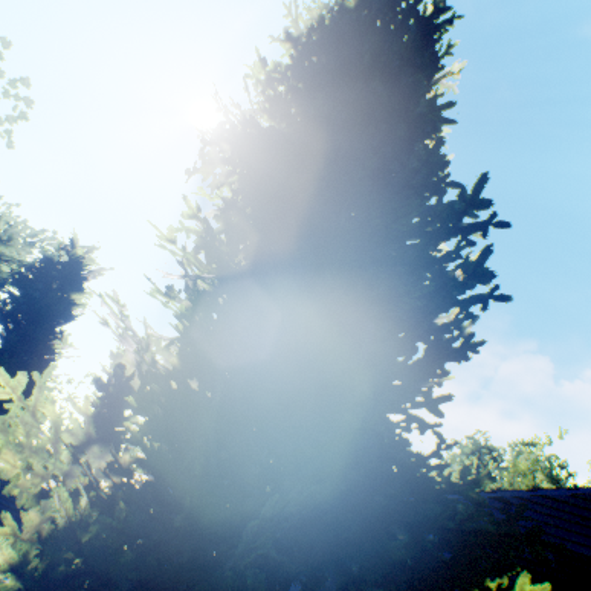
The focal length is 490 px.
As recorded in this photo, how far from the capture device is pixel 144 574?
469 centimetres

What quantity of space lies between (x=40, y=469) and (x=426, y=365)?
5344mm

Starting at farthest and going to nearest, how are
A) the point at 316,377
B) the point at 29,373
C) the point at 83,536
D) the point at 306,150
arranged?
the point at 29,373
the point at 306,150
the point at 316,377
the point at 83,536

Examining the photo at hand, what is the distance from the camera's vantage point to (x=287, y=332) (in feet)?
19.2

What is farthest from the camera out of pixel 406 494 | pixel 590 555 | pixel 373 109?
pixel 590 555

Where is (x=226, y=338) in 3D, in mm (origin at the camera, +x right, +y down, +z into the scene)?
(-865, 520, 5985)

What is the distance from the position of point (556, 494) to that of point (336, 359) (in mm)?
14898

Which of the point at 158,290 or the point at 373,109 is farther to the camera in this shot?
the point at 373,109

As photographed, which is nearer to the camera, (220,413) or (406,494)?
(406,494)

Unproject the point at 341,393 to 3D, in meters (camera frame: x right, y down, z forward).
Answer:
(0.48, 1.08, 5.62)

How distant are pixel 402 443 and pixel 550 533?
15.6 meters

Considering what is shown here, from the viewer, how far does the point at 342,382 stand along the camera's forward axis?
6497 mm

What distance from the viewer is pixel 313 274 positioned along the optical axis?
551 cm

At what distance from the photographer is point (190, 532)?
4.89 meters

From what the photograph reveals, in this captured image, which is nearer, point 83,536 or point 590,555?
point 83,536

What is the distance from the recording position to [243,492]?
6514 mm

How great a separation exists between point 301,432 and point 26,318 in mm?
31367

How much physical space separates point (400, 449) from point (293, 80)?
785cm

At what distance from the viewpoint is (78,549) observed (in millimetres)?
3689

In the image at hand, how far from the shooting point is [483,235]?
294 inches

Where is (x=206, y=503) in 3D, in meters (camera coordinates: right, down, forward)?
(-1.07, 2.45, 5.78)

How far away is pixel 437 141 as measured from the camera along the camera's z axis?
703cm

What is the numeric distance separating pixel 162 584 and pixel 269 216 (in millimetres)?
4491
